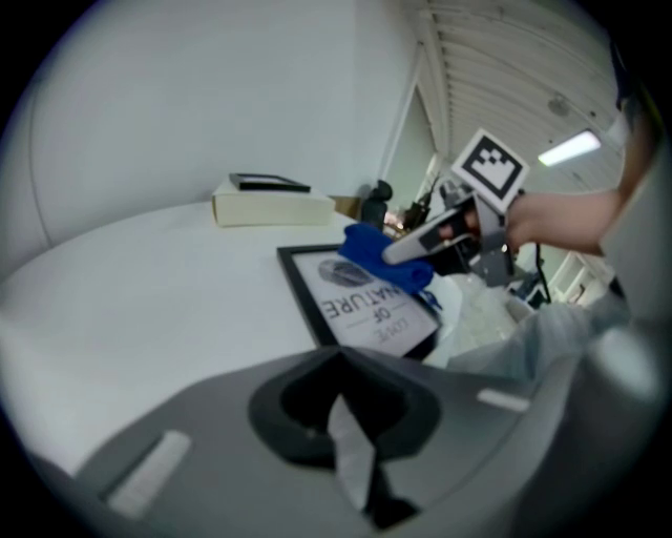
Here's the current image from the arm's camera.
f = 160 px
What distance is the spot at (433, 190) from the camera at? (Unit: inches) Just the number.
90.1
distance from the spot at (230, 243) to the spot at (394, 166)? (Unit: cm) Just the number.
224.4
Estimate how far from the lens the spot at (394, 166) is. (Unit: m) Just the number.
1.798
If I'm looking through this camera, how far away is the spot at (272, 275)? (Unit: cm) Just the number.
18.2
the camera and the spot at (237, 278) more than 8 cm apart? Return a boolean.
True
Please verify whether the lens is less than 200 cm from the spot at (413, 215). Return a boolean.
False
